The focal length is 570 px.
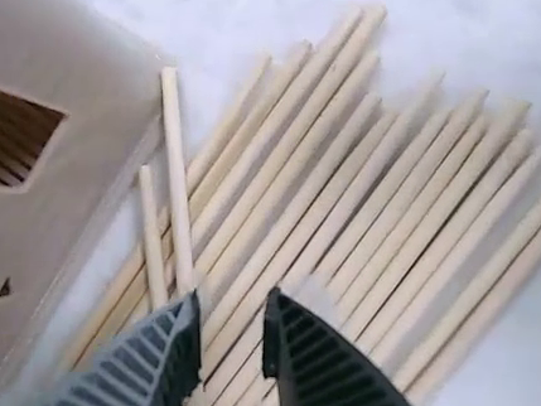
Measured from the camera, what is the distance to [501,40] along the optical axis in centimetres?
18.2

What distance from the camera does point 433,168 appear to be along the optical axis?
0.182 metres

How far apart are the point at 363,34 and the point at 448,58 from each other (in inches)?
1.07

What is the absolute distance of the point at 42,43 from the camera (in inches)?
4.74

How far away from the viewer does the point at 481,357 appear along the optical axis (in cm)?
17.8

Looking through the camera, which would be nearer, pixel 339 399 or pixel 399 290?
pixel 339 399

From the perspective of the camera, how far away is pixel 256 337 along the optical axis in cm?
18.7

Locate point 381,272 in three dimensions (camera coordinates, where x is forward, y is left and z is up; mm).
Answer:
(183, -35, -22)

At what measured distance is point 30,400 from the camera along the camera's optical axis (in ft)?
0.669

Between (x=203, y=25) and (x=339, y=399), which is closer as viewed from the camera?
(x=339, y=399)

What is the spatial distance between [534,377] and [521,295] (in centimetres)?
2.4

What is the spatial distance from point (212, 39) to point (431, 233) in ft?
0.317

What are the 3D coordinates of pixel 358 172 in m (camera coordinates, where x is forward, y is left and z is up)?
(0.185, -0.028, 0.010)

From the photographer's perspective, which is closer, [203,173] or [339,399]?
[339,399]

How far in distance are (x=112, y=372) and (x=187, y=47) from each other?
0.126 meters

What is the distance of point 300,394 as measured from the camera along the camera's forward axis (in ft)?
0.325

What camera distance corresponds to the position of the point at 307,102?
0.187 metres
